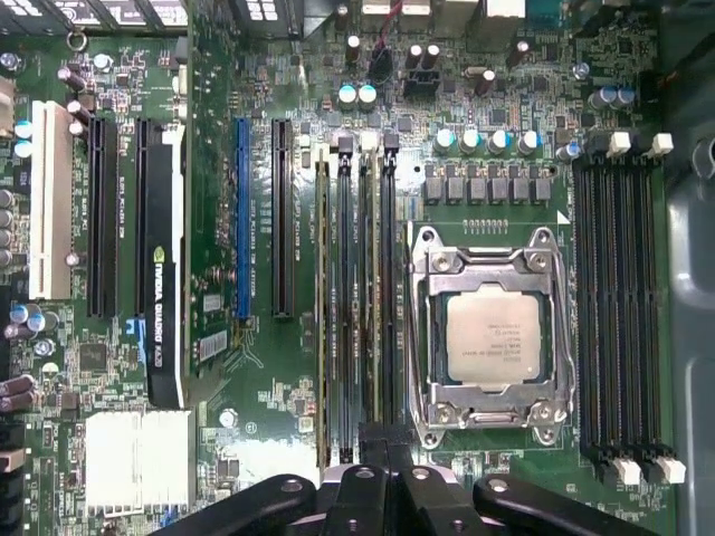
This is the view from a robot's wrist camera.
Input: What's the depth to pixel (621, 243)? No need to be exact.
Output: 21cm
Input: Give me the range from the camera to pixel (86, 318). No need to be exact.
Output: 20cm
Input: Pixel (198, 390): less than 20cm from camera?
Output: yes
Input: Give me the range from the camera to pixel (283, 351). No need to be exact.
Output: 20cm
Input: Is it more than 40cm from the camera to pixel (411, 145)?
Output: no
